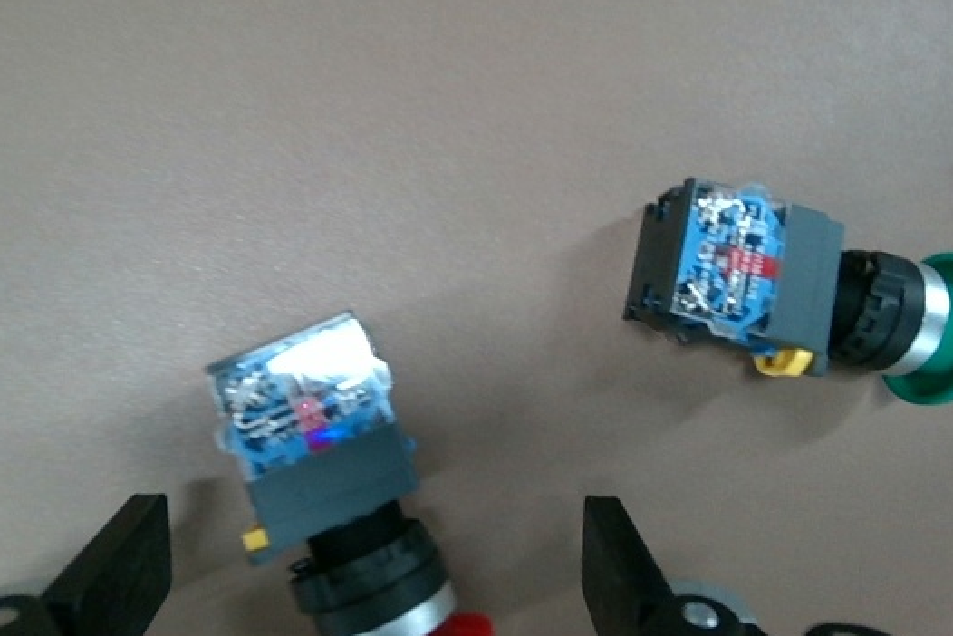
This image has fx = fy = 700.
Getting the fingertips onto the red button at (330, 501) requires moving 0.9 cm to the left, 1.1 cm up and 1.7 cm back.
